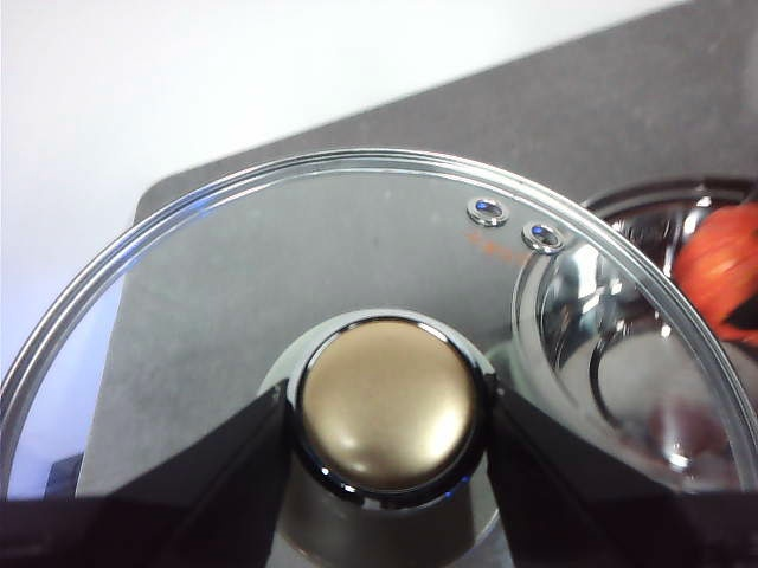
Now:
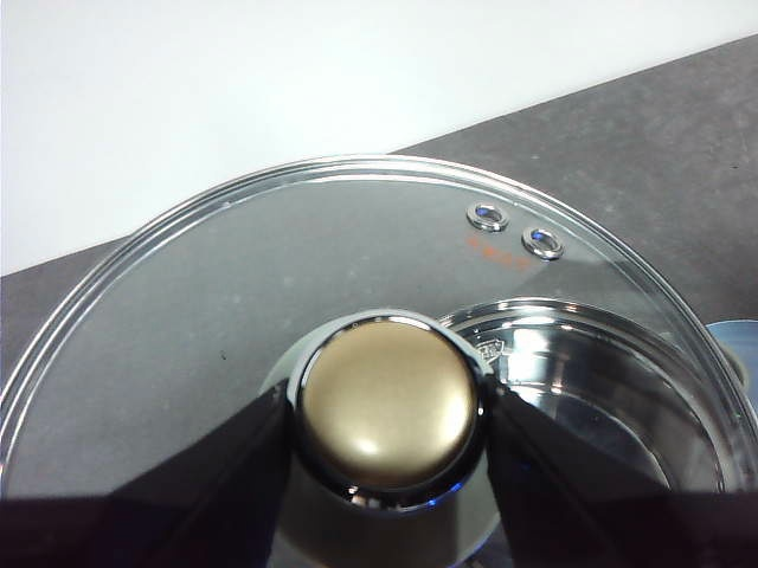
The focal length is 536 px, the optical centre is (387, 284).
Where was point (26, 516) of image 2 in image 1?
on the gripper
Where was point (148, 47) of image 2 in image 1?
out of view
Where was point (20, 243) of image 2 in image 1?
[202, 139]
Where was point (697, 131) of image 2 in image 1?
out of view
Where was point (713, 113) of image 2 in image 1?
out of view
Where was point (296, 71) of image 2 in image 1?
out of view
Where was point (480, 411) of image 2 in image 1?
moved
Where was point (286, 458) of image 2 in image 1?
on the gripper
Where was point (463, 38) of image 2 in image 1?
out of view
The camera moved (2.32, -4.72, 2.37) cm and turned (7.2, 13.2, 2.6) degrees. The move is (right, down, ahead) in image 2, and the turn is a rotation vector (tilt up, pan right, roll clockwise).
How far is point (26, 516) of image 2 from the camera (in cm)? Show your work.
Same point in image 1: it moves with the camera, so can't triangulate
Depth ≈ 5.5 cm
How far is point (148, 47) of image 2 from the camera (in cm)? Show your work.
Same point in image 1: out of view, so can't triangulate
Depth ≈ 61.9 cm
